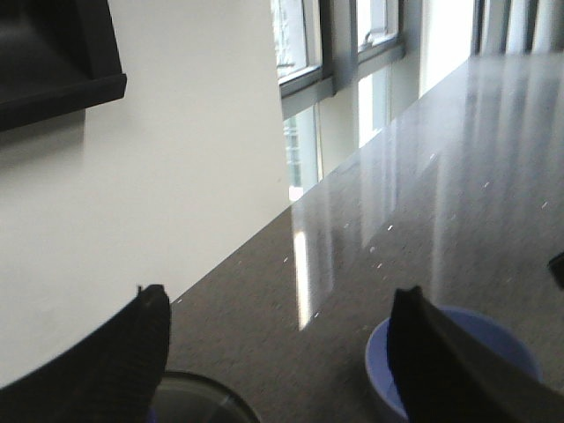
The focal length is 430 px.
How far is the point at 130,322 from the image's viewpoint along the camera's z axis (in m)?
0.087

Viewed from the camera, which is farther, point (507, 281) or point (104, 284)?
point (507, 281)

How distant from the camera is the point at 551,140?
1002 millimetres

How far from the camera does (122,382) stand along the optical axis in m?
0.077

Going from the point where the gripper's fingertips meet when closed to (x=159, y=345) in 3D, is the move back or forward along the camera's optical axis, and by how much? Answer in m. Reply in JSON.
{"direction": "back", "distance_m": 0.019}

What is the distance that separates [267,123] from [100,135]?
32.3 cm

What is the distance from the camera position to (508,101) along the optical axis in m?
1.337

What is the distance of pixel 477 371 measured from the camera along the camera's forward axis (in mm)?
76

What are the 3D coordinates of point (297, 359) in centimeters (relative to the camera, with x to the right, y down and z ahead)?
(1.7, 18.6, 49.2)

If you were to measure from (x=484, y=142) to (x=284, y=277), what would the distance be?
674 millimetres

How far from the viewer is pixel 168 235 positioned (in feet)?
1.925

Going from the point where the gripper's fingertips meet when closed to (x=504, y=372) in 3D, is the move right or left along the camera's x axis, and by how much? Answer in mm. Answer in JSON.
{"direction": "right", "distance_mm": 39}

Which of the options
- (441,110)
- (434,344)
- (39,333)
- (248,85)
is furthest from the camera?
(441,110)

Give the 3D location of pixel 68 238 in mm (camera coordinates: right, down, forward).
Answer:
(-228, 47, 466)

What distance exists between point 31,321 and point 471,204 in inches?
27.02

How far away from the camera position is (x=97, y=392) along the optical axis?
0.067m

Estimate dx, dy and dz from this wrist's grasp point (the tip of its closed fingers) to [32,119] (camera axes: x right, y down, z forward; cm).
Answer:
(-20.6, -9.4, 24.4)

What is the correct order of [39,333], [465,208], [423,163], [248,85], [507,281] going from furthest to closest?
[423,163]
[465,208]
[248,85]
[507,281]
[39,333]

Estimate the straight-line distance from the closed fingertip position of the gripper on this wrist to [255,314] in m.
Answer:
0.469

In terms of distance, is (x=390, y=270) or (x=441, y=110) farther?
(x=441, y=110)

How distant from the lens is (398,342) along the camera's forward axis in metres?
0.102

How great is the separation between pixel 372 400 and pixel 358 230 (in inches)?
13.23

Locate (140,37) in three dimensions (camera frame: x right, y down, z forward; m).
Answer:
(-0.165, -0.182, 0.510)

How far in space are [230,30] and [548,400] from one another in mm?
644

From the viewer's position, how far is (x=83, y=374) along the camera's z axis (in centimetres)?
6.9

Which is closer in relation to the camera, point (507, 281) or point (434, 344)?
point (434, 344)

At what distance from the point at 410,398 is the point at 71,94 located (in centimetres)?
37.9
